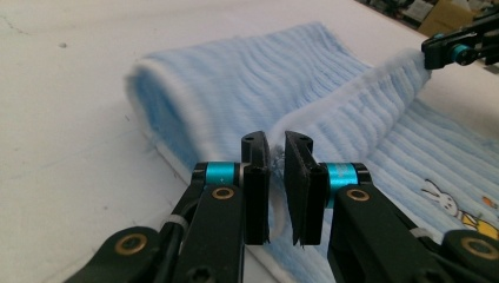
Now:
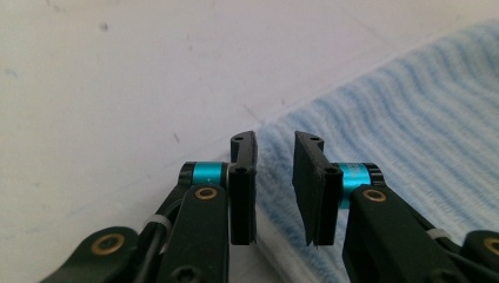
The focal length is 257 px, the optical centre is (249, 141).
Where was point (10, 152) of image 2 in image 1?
out of view
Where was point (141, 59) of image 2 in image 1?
[97, 68]
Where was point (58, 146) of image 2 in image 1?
[31, 125]
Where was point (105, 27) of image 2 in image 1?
[64, 46]
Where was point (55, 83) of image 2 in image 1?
[25, 84]
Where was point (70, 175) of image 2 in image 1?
[43, 143]
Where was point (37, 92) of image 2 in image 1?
[9, 90]
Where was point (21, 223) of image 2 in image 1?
[7, 173]
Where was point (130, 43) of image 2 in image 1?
[86, 56]
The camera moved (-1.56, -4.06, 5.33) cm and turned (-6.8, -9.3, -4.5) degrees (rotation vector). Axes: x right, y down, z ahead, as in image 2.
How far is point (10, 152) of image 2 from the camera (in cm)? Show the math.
Match in image 1: out of view, so can't triangulate
Estimated depth: about 11.1 cm
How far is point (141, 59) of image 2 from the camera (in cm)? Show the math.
Match in image 1: (97, 68)
Lens distortion: small
With the camera's turn undone = (97, 68) rotated by (6.8, 9.3, 4.5) degrees = (151, 31)
Parallax in y = 31 - 59 = -28 px
Pixels from centre = 31 - 141 = -110 px
Depth = (focal length * move down - pixels from centre * move ahead) / parallax = (257 * (-4.06) - (-110) * 5.33) / (-28) = (-1043.42 - (-586.3)) / (-28) = -457.12 / (-28) = 16.3 cm
